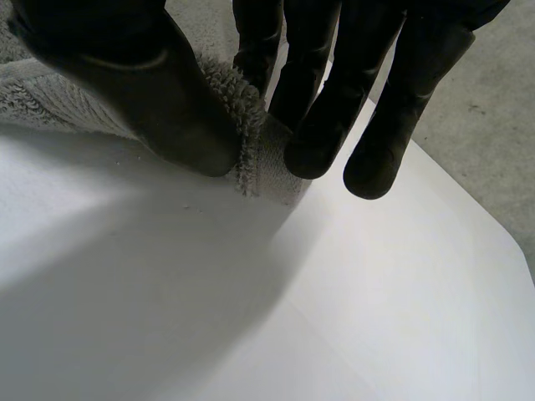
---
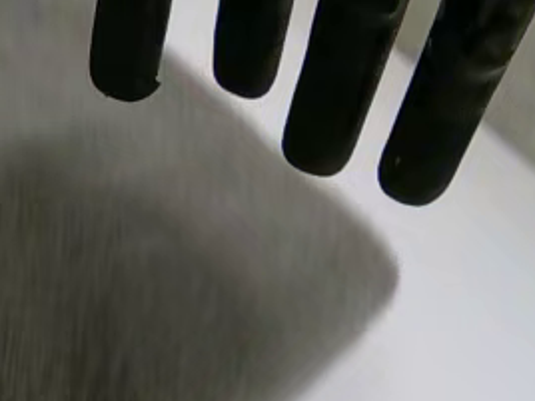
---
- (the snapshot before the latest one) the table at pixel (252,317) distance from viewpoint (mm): 159
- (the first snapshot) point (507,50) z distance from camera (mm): 517
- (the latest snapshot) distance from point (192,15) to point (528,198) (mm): 270
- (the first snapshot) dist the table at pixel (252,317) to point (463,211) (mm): 465
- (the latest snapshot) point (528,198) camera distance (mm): 587
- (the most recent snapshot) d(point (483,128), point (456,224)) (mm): 242
